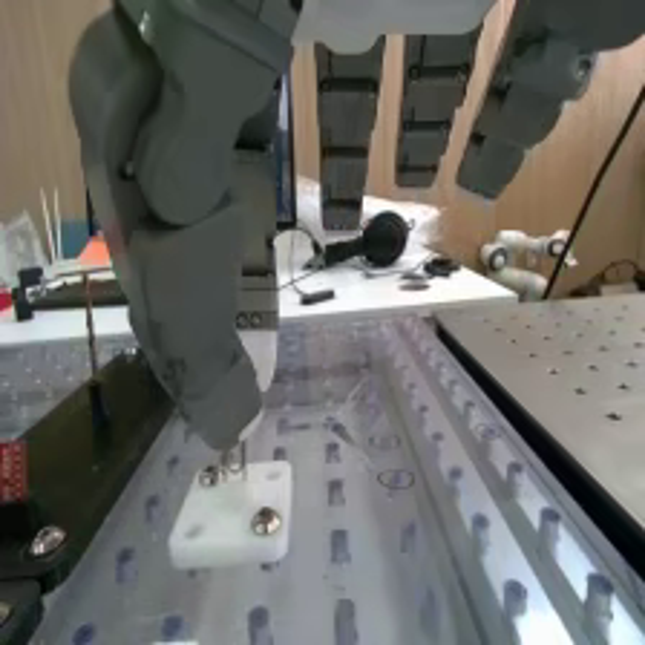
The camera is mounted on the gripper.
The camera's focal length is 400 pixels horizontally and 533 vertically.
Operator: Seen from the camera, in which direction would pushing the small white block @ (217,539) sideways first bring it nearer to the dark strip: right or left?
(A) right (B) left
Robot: B
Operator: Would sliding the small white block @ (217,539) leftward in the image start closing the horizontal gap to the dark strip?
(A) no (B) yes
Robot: B
